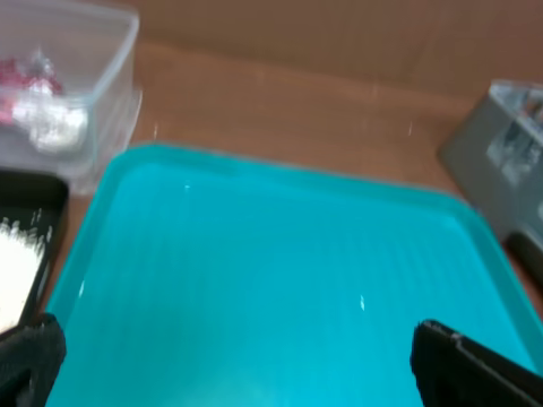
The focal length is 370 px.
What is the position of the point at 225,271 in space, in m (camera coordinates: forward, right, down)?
(0.315, -0.040, 0.059)

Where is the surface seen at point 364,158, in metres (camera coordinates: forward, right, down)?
(0.486, 0.119, -0.058)

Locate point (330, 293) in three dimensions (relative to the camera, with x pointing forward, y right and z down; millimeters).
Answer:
(329, 51, 79)

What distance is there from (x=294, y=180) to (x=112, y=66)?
214mm

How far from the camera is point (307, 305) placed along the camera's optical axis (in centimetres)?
31.3

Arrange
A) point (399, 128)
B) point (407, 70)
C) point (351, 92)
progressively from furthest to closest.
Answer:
point (407, 70) > point (351, 92) > point (399, 128)

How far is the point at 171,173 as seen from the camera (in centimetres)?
37.6

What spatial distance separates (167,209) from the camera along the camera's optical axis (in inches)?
13.56

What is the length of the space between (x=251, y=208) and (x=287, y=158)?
101mm

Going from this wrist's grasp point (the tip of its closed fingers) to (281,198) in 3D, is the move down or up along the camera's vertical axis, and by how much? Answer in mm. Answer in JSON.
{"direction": "up", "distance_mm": 39}

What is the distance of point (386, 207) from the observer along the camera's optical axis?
425 millimetres

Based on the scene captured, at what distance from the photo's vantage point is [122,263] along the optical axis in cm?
29.4

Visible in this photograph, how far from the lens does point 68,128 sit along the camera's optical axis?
33.2 cm

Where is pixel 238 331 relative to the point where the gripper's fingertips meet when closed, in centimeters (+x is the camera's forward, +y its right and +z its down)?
(18.7, -1.7, 6.5)

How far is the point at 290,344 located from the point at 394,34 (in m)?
0.521

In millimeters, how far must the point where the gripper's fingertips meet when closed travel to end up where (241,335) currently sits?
198

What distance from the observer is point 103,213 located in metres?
0.317

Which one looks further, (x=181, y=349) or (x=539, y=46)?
(x=539, y=46)

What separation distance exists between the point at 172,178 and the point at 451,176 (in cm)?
36.4

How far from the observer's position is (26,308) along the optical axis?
22.2 centimetres

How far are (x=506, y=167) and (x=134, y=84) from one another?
464 mm

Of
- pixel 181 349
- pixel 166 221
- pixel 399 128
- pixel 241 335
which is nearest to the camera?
pixel 181 349

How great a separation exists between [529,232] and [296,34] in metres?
0.416

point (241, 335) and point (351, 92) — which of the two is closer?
point (241, 335)

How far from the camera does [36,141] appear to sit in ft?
1.081

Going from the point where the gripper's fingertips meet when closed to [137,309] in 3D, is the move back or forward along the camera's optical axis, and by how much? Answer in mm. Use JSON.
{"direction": "forward", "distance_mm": 178}

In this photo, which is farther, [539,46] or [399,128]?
[539,46]
